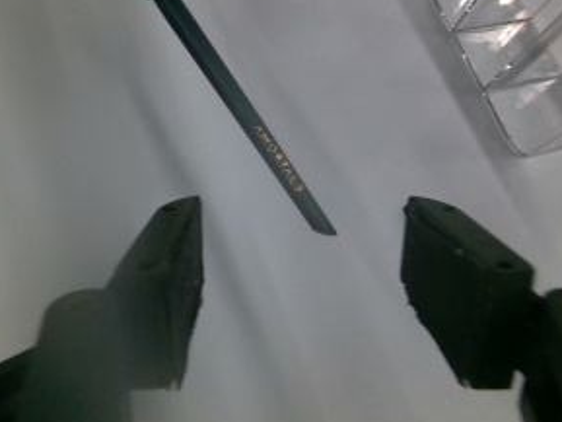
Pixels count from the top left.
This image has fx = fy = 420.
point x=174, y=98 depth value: 209 mm.
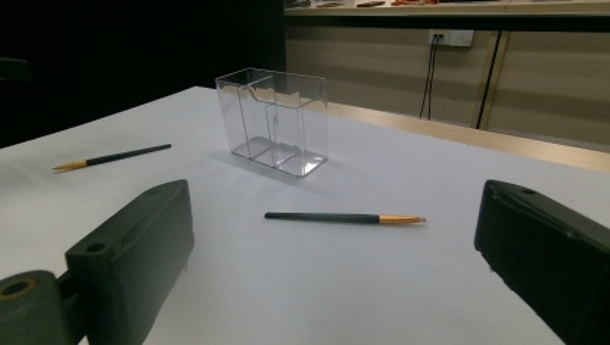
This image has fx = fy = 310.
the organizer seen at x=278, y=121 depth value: 337 mm.
